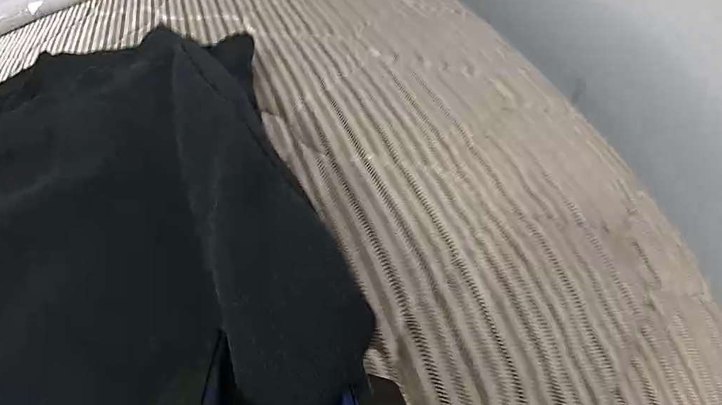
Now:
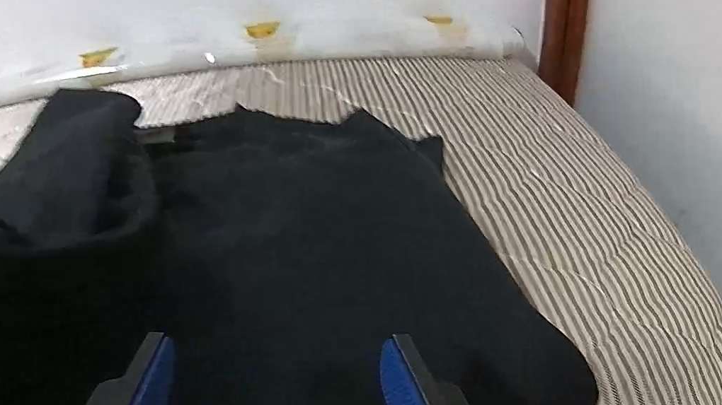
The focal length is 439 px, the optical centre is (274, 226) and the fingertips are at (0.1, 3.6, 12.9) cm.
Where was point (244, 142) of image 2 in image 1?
[39, 94]
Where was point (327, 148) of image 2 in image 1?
[116, 78]
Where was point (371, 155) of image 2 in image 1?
[158, 74]
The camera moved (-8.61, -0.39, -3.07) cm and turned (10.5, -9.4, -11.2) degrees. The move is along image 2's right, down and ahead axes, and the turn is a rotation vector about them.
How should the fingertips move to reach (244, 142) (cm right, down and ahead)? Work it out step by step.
Match in image 1: (39, 94)
Lens distortion: too large to triangulate
Depth ≈ 36.6 cm
Right of the camera = (x - centre x) * depth / focal length = (244 - 274) * 36.6 / 439 = -2.5 cm
Down from the camera = (y - centre y) * depth / focal length = (142 - 226) * 36.6 / 439 = -7.0 cm
From the fingertips = (right, down, depth) - fingertips = (-2.5, -7.0, 36.6) - (0.1, 3.6, 12.9) = (-2.6, -10.6, 23.7) cm
Would the fingertips close on that exact spot? no
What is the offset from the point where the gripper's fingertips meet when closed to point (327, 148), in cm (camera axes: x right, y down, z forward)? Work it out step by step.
Match in image 1: (116, 78)
Lens distortion: too large to triangulate
Depth ≈ 33.4 cm
Right of the camera ≈ 4.1 cm
Down from the camera ≈ -6.1 cm
From the fingertips = (right, down, depth) - fingertips = (4.1, -6.1, 33.4) - (0.1, 3.6, 12.9) = (4.0, -9.7, 20.5) cm
Would the fingertips close on that exact spot? no
